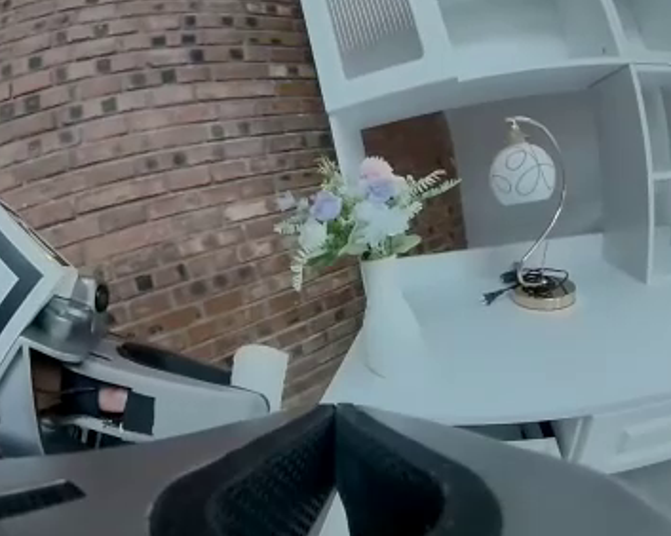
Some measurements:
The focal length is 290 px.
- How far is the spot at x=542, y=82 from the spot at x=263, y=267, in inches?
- Best guess: 36.2 in.
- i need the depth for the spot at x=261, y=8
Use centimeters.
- Roughly 74.1 cm.
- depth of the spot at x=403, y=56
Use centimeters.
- About 53.5 cm.
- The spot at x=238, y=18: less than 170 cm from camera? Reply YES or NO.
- YES
